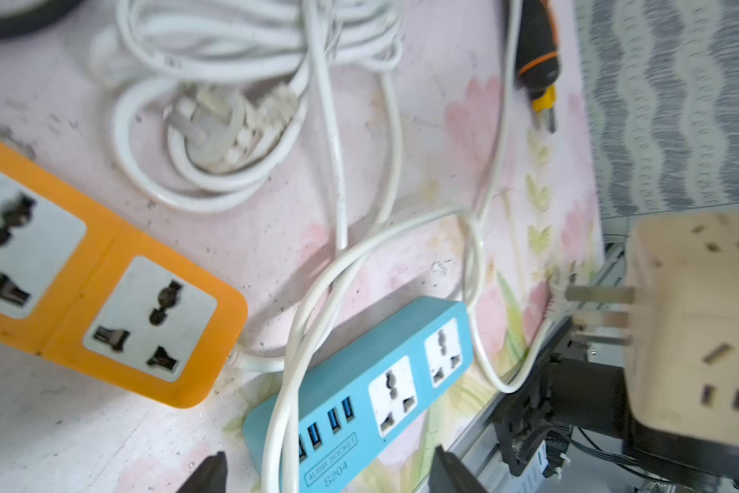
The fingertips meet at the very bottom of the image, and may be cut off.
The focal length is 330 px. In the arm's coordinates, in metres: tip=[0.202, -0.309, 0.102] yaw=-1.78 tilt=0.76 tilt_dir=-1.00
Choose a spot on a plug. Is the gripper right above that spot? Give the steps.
Plug: pixel (718, 331)
Spot straight below the gripper: (231, 398)
Error right in the picture ≈ 0.086 m
Error up in the picture ≈ 0.039 m
Picture right, in the arm's axes = (cos(yaw), sin(yaw)) = (cos(-1.78), sin(-1.78)) = (-0.208, -0.978)
Picture up, in the arm's axes = (-sin(yaw), cos(yaw)) = (0.978, -0.208)
Move = error right × picture right + error up × picture up = 0.086 × (-0.208, -0.978) + 0.039 × (0.978, -0.208) = (0.020, -0.092) m
New position = tip + move = (0.202, -0.309) + (0.020, -0.092) = (0.222, -0.401) m
Length of the move = √(0.020² + (-0.092)²) = 0.094 m
Lined up (within 0.02 m)? 0.094 ≥ 0.02, so no
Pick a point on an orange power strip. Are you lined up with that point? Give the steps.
Orange power strip: pixel (59, 265)
Spot straight below the gripper: (231, 398)
Error right in the picture ≈ -0.067 m
Error up in the picture ≈ 0.058 m
Picture right, in the arm's axes = (cos(yaw), sin(yaw)) = (cos(-1.78), sin(-1.78)) = (-0.208, -0.978)
Picture up, in the arm's axes = (-sin(yaw), cos(yaw)) = (0.978, -0.208)
Move = error right × picture right + error up × picture up = -0.067 × (-0.208, -0.978) + 0.058 × (0.978, -0.208) = (0.071, 0.053) m
New position = tip + move = (0.202, -0.309) + (0.071, 0.053) = (0.273, -0.256) m
Length of the move = √(0.071² + 0.053²) = 0.089 m
Lined up (within 0.02 m)? 0.089 ≥ 0.02, so no
